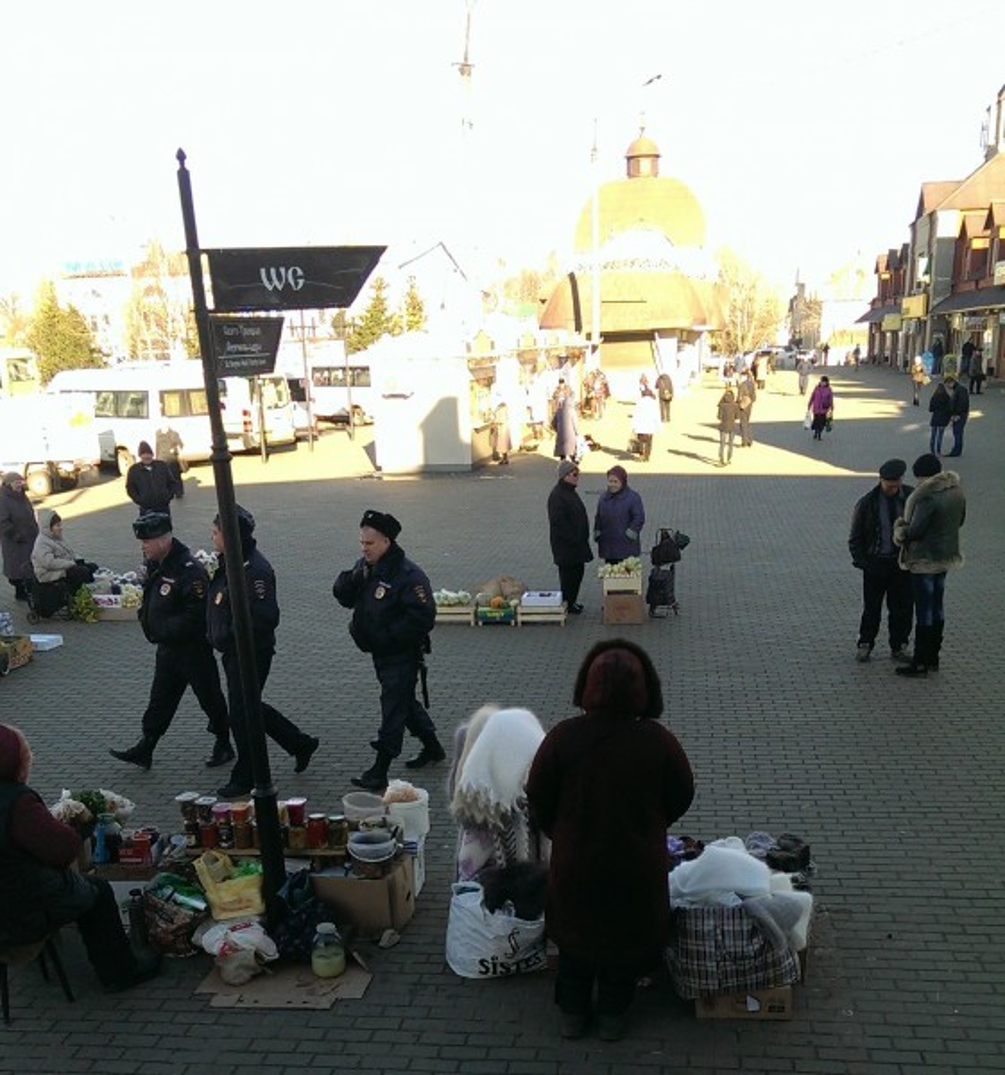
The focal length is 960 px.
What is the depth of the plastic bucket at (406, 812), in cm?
550.0
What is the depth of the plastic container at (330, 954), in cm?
460.5
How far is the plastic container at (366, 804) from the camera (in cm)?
544.3
